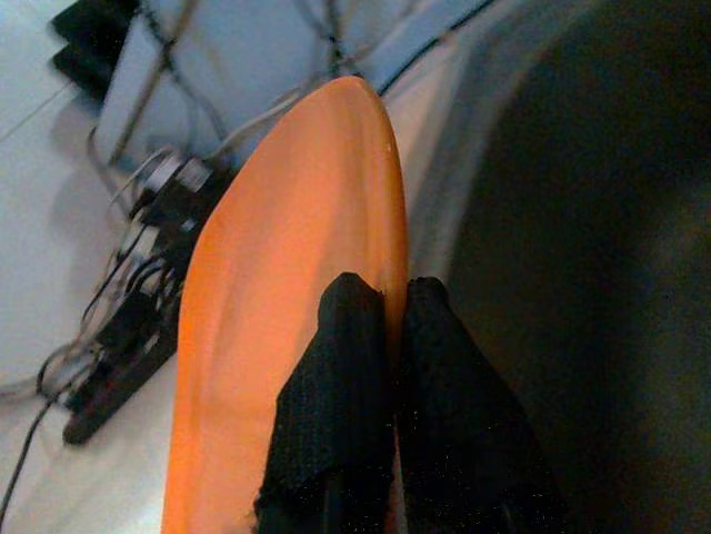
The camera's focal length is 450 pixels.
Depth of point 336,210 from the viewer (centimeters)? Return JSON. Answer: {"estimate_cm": 15.3}
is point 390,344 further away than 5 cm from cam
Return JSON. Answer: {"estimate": true}
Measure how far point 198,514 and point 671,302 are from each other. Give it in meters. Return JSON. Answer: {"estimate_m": 0.292}
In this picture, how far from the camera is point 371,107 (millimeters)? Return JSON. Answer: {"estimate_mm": 114}
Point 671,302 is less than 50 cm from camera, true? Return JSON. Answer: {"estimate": true}
